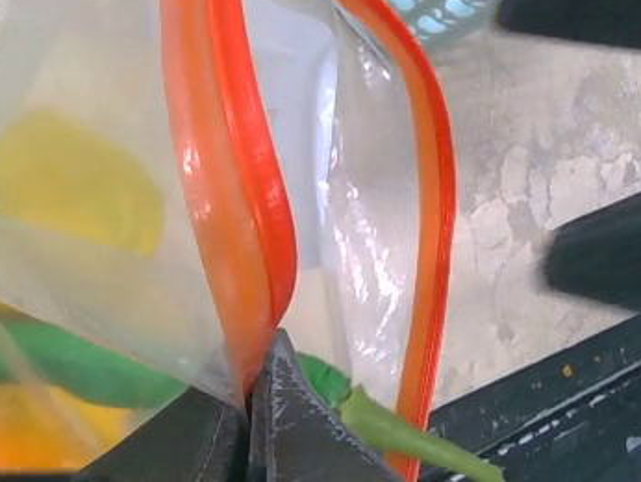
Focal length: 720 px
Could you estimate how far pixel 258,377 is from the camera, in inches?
around 4.5 in
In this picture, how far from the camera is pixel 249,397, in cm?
around 10.7 cm
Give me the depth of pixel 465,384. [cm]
around 41.5 cm
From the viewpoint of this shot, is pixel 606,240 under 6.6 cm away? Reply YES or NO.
NO
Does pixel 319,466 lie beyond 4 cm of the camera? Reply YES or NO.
YES
